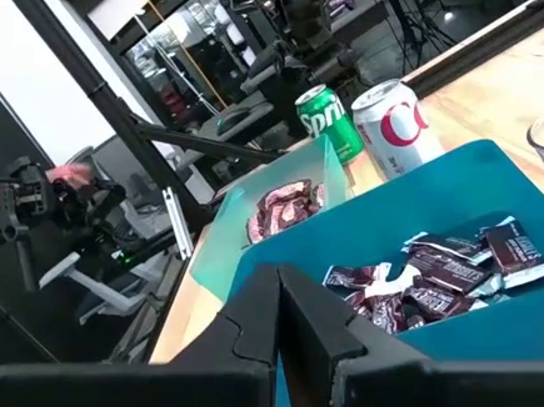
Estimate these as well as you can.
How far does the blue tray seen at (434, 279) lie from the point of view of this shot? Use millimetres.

315 millimetres

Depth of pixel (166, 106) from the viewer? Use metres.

3.651 metres

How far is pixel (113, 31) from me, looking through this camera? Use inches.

137.8 inches

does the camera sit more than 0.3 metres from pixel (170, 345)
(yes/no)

yes

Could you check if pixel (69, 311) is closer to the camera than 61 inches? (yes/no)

no

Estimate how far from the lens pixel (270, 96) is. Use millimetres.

1178 millimetres

